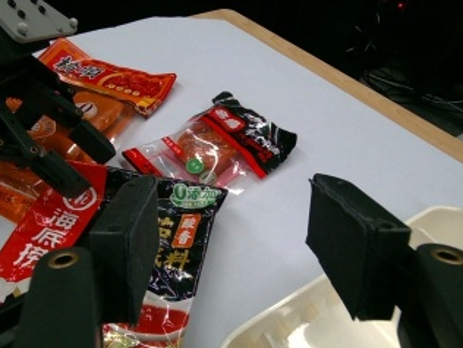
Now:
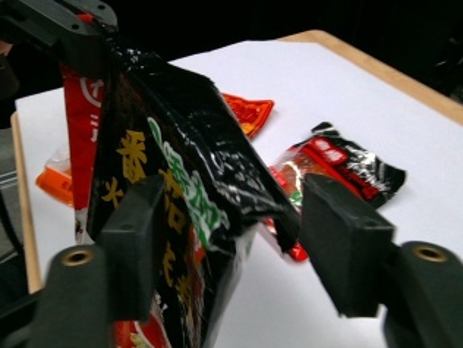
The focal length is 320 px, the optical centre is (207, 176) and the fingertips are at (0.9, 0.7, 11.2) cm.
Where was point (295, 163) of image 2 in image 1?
[193, 132]
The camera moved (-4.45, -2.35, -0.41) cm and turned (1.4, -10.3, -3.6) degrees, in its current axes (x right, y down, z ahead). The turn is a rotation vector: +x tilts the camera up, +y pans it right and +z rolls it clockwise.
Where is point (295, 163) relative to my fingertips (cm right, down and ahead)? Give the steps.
Same point in image 1: (193, 132)
Lens distortion: small
Corrected for the turn = (193, 132) rotated by (-1.4, 10.3, 3.6) degrees = (253, 141)
Parallax in x = 253 - 295 = -42 px
Pixels from centre = 253 - 207 = 46 px
Depth = (focal length * move right - pixels from centre * move ahead) / parallax = (320 * (-4.45) - 46 * (-0.41)) / (-42) = (-1424 - (-18.86)) / (-42) = -1405.14 / (-42) = 33.5 cm
Right of the camera = (x - centre x) * depth / focal length = (295 - 207) * 33.5 / 320 = 9.2 cm
Down from the camera = (y - centre y) * depth / focal length = (163 - 176) * 33.5 / 320 = -1.4 cm
Offset = (right, down, depth) - fingertips = (9.2, -1.4, 33.5) - (0.9, 0.7, 11.2) = (8.3, -2.1, 22.3) cm
Is that point where the fingertips would close? no
